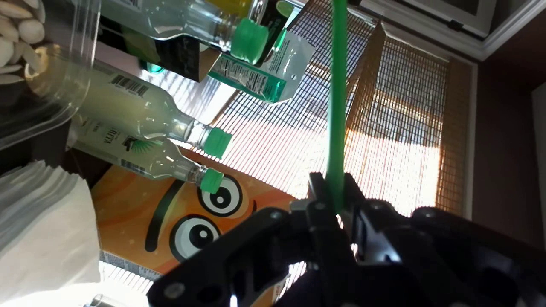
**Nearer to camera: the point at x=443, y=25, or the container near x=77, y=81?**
The container near x=77, y=81

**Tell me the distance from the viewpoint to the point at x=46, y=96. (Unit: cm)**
~20.9 centimeters

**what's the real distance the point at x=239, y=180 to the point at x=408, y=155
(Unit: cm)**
~160.2 centimeters

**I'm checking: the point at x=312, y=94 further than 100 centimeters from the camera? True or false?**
True

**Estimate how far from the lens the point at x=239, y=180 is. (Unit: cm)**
~51.4 centimeters

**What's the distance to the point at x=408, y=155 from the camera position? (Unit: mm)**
~1869 millimeters

